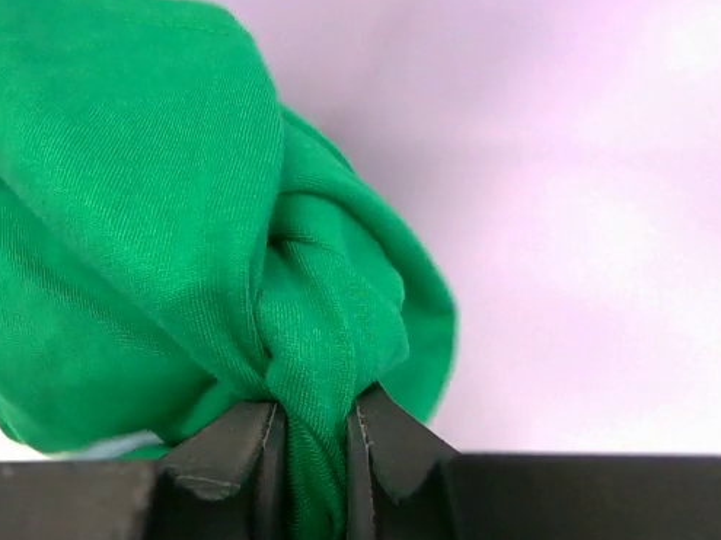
Query: The point at 583,29: more than 15 cm from the lens or not? Yes or no?
Result: Yes
Query: depth from camera for the point at 570,86
Roughly is fine.
Result: 30 cm
Query: In this picture, how far from the camera is the point at 427,239? Roughly is fine.
Result: 41 cm
Query: What is the distance between the camera and the point at 383,235? Roughly is fine.
Result: 15 cm
Query: For this image, determine the depth of the point at 395,90. Roughly is fine.
Result: 46 cm
Query: From the camera, how far is the point at 75,74? Roughly is fine.
Result: 12 cm
Query: The point at 401,54 is how far from the camera? Roughly is fine.
Result: 45 cm
Query: Roughly how far is the point at 383,235 from the point at 427,239 in the actual scene? Roughly is fine.
Result: 27 cm
